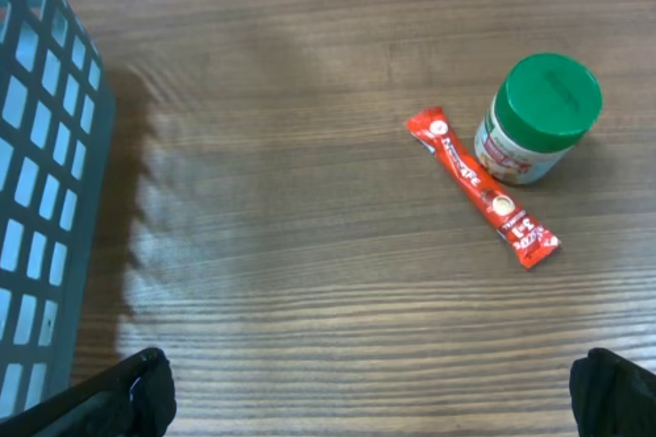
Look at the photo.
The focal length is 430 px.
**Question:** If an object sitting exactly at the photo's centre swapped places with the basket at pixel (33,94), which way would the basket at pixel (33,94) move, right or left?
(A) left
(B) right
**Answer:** B

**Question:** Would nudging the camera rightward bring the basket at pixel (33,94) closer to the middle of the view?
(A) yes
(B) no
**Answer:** B

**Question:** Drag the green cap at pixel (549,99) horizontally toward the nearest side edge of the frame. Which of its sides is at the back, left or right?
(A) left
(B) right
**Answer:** A

